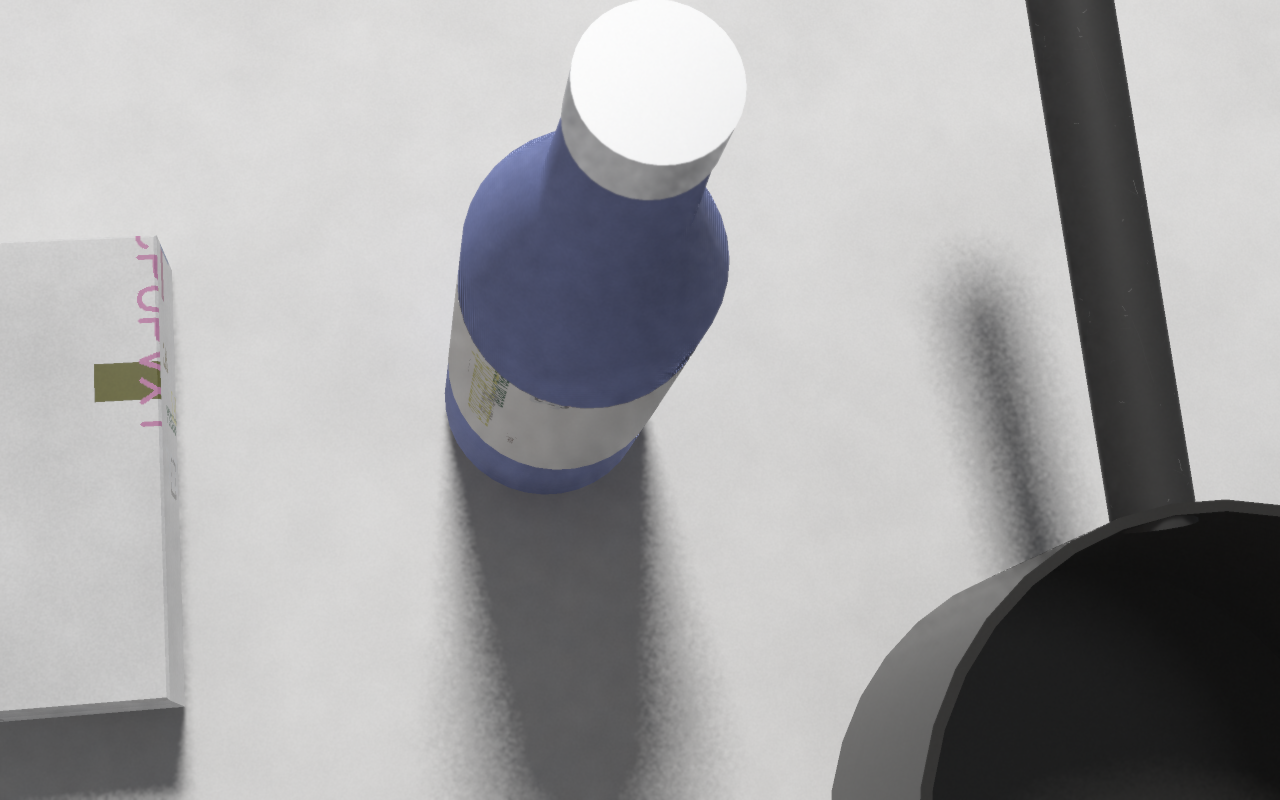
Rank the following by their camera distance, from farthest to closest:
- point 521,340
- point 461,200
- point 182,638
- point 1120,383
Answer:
point 461,200, point 182,638, point 1120,383, point 521,340

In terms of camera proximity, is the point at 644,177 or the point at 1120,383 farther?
the point at 1120,383

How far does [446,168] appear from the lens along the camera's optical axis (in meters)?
0.517

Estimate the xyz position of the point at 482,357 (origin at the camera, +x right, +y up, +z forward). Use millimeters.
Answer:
(-36, 10, 388)

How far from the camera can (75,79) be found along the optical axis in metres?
0.507

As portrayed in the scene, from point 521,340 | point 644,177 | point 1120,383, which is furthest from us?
point 1120,383

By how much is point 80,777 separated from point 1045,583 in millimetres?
285

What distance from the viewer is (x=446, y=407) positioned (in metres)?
0.495

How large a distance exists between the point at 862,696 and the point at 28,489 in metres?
0.242

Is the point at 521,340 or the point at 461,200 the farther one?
the point at 461,200

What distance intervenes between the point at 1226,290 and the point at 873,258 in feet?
0.387

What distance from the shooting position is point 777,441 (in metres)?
0.512

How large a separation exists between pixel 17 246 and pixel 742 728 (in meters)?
0.245

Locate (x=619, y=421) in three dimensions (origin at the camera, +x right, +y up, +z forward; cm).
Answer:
(-0.5, -0.5, 41.0)

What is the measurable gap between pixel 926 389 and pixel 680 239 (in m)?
0.211

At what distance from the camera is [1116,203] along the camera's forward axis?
1.393 feet

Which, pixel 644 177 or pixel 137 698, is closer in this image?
pixel 644 177

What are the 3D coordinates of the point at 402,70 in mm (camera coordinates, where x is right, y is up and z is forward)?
(-74, 103, 522)

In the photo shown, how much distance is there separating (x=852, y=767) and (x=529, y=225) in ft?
0.690

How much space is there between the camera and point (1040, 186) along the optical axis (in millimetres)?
544

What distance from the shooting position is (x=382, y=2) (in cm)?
52.7

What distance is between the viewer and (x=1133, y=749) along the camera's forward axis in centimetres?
50.1

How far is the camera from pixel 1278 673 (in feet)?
1.682
